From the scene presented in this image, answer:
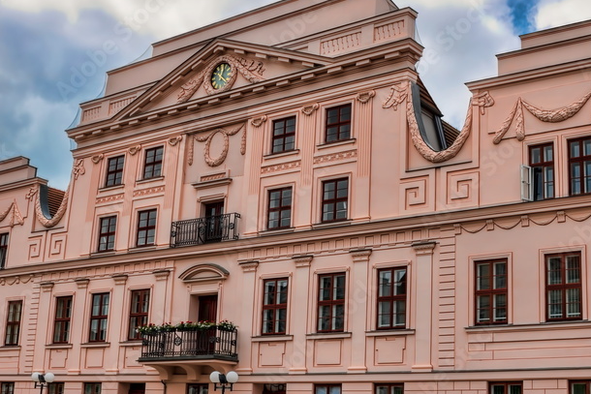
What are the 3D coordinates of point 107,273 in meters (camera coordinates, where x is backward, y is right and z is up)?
(-38.45, -8.21, -3.35)

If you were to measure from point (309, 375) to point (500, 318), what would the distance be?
7.51m

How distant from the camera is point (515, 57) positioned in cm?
2826

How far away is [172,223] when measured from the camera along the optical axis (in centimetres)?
3636

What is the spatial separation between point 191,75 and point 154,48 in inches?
155

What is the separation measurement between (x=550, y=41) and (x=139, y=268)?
19.4 metres

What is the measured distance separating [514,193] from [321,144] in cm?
842

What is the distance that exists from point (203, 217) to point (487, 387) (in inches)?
574

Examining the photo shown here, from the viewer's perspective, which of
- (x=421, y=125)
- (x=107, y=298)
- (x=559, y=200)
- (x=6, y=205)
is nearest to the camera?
(x=559, y=200)

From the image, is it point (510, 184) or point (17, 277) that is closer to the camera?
point (510, 184)

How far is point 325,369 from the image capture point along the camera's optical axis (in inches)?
1183

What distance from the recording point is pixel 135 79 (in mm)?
40906

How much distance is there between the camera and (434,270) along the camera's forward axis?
28.3 metres

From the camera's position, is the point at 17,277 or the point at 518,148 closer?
the point at 518,148

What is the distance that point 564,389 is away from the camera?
24.5 metres

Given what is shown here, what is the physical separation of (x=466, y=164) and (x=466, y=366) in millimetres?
6695

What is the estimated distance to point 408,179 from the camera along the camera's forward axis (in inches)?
1172

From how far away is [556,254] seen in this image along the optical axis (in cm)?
2577

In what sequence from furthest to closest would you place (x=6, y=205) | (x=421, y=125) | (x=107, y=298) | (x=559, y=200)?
(x=6, y=205), (x=107, y=298), (x=421, y=125), (x=559, y=200)

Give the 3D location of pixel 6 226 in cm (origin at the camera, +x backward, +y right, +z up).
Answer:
(-4487, -1456, -148)

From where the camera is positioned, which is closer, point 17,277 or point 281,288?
point 281,288

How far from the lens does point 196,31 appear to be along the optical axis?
38885 millimetres

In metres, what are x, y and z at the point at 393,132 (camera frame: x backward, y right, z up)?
(-30.59, 3.51, 2.32)
